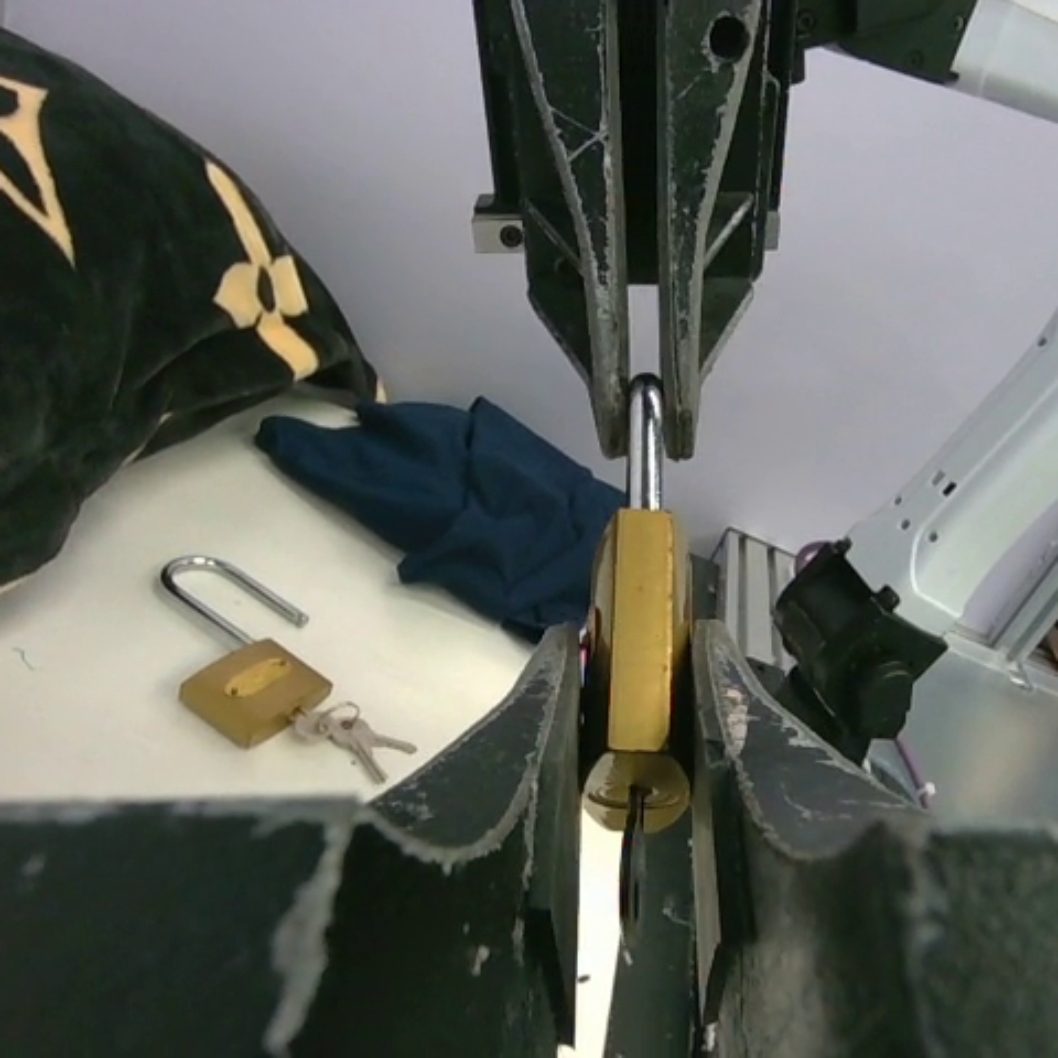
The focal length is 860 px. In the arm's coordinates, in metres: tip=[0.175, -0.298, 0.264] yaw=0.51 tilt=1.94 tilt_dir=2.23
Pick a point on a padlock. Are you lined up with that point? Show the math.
Padlock: at (254, 688)
Where the gripper would land, going straight down: (638, 638)
Offset right in the image ≈ -0.118 m
Offset up in the image ≈ 0.215 m (measured in the arm's xy plane; from this camera angle, the point appears below the landing spot)
Image right, in the arm's axes = (cos(yaw), sin(yaw)) = (cos(0.51), sin(0.51)) = (0.873, 0.488)
Image up, in the arm's axes = (-sin(yaw), cos(yaw)) = (-0.488, 0.873)
Move = offset right × image right + offset up × image up = -0.118 × (0.873, 0.488) + 0.215 × (-0.488, 0.873) = (-0.208, 0.130) m
Goal = tip + move = (0.175, -0.298) + (-0.208, 0.130) = (-0.033, -0.168) m
Distance to move = √((-0.208)² + 0.130²) = 0.245 m
Lined up (within 0.02 m)? 0.245 ≥ 0.02, so no
